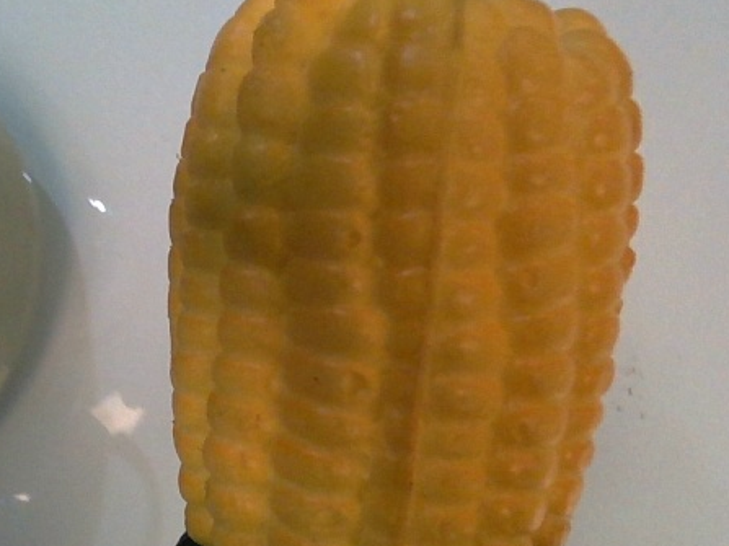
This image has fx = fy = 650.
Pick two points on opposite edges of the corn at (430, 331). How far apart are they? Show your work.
Real size ≈ 4.7 cm
Endpoints: (172, 329), (617, 333)
Size in pixels = √((617 − 172)² + (333 − 329)²) = 445 px
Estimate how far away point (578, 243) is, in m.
0.064
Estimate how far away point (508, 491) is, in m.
0.064
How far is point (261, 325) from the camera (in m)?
0.066
